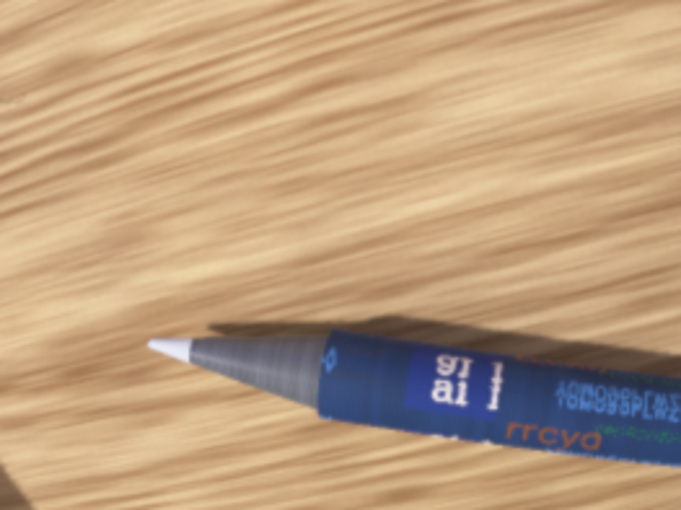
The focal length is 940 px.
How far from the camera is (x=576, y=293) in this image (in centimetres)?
14.0

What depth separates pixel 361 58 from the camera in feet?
0.443

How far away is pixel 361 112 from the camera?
0.452 ft

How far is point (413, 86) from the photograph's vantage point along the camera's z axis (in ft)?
0.443

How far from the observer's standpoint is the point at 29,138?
150 mm

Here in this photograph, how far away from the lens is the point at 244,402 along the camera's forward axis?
6.18 inches

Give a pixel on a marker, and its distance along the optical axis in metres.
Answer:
(490, 397), 0.134 metres

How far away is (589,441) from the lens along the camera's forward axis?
5.21 inches

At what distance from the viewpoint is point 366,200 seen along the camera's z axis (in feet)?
0.465
